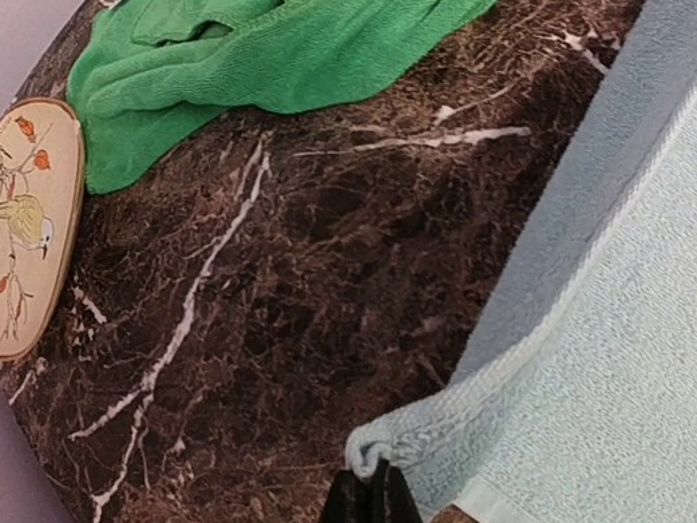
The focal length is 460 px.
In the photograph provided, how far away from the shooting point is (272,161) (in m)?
0.23

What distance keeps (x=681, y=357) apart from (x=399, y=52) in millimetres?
179

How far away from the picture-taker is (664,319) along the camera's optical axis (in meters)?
0.15

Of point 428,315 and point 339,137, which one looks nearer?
point 428,315

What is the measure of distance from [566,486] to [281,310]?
0.498 feet

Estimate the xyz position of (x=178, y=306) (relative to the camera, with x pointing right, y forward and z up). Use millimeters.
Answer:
(-92, 238, -25)

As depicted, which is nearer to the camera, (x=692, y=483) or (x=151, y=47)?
(x=692, y=483)

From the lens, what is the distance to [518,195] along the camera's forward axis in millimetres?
192

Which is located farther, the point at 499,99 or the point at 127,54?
the point at 127,54

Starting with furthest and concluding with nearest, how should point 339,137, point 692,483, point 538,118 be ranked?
point 339,137 > point 538,118 > point 692,483

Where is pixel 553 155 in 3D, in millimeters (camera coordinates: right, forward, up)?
(93, 190, 47)

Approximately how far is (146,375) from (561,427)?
21.3 centimetres

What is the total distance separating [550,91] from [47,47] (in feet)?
1.48

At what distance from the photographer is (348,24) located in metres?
0.19

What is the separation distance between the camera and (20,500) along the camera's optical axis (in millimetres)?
262

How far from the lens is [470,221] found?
0.20 m

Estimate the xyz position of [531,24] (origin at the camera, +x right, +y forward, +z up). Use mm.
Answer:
(94, 200, 121)

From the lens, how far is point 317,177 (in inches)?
8.78

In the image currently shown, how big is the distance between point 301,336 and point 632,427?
0.15 m

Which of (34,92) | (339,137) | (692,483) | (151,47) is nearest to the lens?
(692,483)

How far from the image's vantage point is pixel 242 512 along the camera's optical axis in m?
0.21

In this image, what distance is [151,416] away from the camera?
0.23 meters

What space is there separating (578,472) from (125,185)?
28.5cm
